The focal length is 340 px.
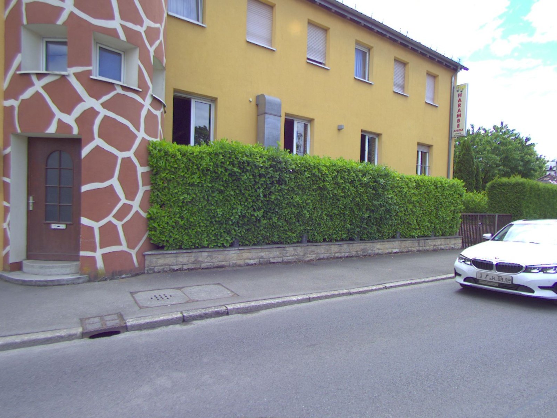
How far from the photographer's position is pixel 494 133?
2266 centimetres

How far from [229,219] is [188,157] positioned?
160 cm

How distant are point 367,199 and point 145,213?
6.42 meters

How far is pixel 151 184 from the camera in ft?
22.6

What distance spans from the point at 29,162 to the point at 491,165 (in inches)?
962

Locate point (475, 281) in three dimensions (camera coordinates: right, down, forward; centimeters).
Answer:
(428, 152, 761)

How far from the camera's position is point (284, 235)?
8828 millimetres

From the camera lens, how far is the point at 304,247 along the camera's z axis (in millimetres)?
9042

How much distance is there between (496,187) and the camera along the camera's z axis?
1708 centimetres

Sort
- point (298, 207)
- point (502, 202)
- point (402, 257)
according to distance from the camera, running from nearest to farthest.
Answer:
point (298, 207) < point (402, 257) < point (502, 202)

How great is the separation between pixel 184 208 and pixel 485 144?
22.5 m

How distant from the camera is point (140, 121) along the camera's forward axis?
6575 mm

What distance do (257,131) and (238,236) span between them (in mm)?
3963

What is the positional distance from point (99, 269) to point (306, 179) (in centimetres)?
522

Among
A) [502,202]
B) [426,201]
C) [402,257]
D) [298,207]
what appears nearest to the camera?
[298,207]

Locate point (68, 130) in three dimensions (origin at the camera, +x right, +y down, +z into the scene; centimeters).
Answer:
(-356, -128, 571)

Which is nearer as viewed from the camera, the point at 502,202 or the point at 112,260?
the point at 112,260

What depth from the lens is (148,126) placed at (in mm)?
6757

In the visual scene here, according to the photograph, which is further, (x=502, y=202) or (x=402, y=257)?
(x=502, y=202)

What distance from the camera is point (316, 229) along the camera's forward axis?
940cm

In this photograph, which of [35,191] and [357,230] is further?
[357,230]

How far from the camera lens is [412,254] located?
10748 millimetres

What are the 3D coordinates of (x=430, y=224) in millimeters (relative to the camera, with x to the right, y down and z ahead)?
(5486, 551, 12566)
